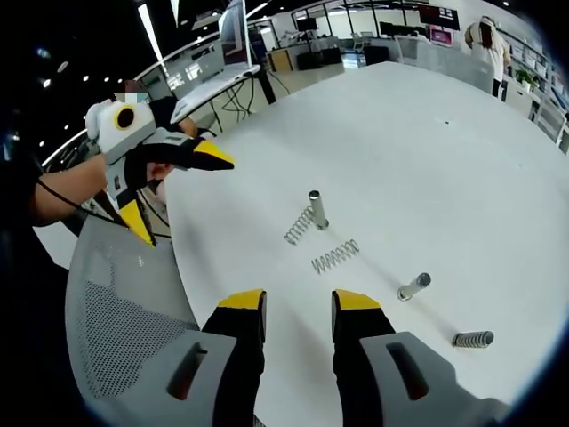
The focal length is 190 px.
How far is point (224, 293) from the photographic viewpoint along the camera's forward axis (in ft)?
0.678

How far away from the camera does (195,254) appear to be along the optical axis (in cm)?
25.6

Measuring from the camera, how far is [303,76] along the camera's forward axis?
3.419m

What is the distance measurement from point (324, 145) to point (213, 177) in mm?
233

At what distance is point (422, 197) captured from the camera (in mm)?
207

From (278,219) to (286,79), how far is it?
439.8 cm

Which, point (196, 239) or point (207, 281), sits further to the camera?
point (196, 239)

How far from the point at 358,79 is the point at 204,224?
0.679 meters

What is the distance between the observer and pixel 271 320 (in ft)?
0.570

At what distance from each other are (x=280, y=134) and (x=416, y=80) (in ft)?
1.914

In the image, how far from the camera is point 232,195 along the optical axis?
0.313m

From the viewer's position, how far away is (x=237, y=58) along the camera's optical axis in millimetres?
397

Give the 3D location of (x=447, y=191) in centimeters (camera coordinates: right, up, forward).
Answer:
(21.7, 2.5, 19.9)

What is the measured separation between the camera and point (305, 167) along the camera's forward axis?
303 millimetres

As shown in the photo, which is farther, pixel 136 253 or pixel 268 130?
pixel 268 130

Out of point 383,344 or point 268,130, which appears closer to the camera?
point 383,344

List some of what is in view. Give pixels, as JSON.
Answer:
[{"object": "grey mesh chair", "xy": [116, 330]}]

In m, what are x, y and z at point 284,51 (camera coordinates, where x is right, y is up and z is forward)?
(-0.209, 3.874, 3.398)
